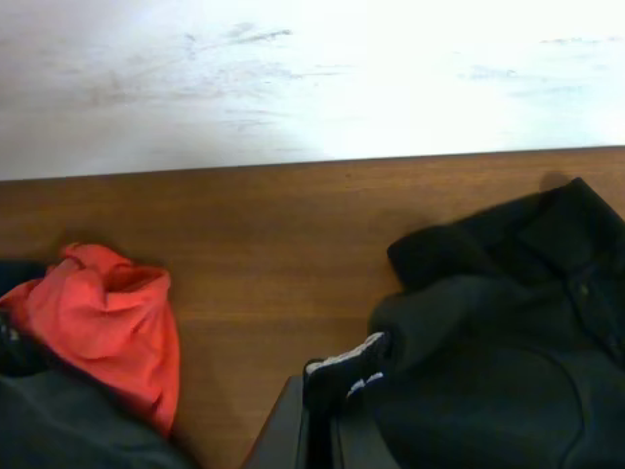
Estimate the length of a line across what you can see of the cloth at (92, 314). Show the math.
Actual span ≈ 9.8 cm
Edges: (68, 361), (122, 258)
Apparent span = √((122 − 68)² + (361 − 258)²) = 116 px
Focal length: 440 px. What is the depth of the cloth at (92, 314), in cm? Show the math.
Depth = focal length × actual span ÷ apparent span = 440 × 9.8 ÷ 116 = 37.2 cm
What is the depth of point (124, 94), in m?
0.316
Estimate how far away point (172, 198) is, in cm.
43.0
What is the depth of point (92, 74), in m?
0.292
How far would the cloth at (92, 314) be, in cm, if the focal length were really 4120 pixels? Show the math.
Depth = focal length × actual span ÷ apparent span = 4120 × 9.8 ÷ 116 = 348.1 cm
